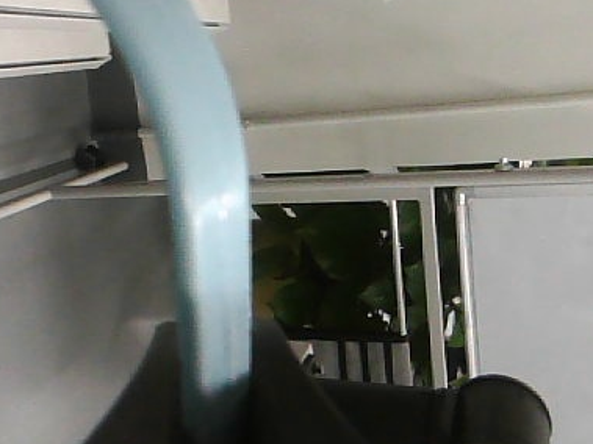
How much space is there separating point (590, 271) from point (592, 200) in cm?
10.7

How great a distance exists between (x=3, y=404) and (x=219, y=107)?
59.13 inches

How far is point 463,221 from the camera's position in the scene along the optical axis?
123.6 cm

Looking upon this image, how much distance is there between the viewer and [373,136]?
5.035 feet

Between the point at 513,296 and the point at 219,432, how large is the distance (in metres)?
1.206

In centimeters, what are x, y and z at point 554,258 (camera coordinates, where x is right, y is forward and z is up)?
(38.1, 121.1, -5.3)

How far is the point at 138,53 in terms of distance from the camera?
8.0 centimetres

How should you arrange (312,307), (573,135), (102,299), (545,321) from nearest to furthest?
1. (545,321)
2. (573,135)
3. (102,299)
4. (312,307)

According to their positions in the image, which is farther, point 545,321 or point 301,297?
point 301,297

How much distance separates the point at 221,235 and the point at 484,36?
1.432 meters

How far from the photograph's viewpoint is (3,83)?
1403mm

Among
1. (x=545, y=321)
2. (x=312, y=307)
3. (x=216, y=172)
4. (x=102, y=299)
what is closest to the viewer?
(x=216, y=172)

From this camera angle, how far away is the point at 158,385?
10.0 centimetres

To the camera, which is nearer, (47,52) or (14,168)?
(47,52)

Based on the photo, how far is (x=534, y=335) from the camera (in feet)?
4.112

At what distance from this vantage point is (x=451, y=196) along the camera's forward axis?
1.229m

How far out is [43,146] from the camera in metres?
1.526

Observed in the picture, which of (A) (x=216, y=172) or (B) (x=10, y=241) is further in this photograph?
(B) (x=10, y=241)

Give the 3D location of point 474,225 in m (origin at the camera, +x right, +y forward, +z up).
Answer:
(0.273, 1.238, -0.005)

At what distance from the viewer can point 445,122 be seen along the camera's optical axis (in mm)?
1490

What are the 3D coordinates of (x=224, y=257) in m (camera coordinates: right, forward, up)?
(-0.008, 0.089, -0.004)

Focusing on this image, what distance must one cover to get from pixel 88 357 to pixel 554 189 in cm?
105.6

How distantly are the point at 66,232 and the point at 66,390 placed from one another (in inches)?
13.24
